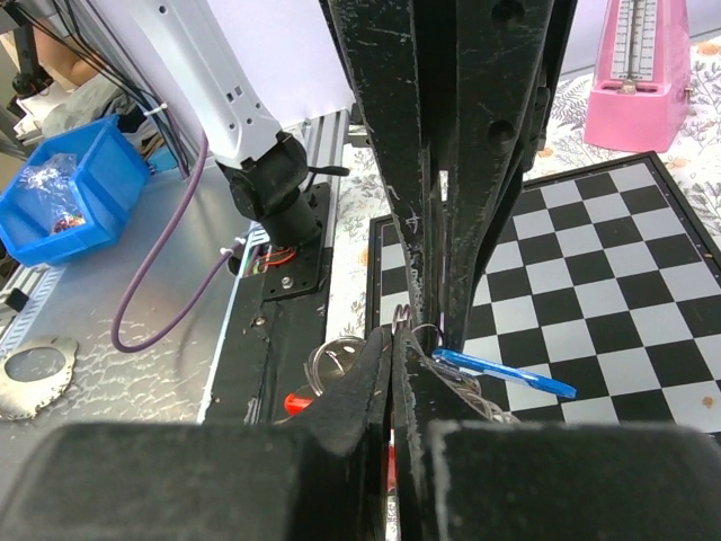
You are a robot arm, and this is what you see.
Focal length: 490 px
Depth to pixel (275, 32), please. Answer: About 74.9 centimeters from the camera.
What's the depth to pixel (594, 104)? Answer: Pixel (594, 104) sits about 52.7 centimeters away.
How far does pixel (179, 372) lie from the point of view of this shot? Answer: The camera is 54.7 centimeters from pixel (179, 372).
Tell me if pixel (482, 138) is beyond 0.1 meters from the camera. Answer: Yep
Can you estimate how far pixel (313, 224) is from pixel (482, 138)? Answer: 48.2 centimeters
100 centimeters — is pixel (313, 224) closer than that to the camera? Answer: Yep
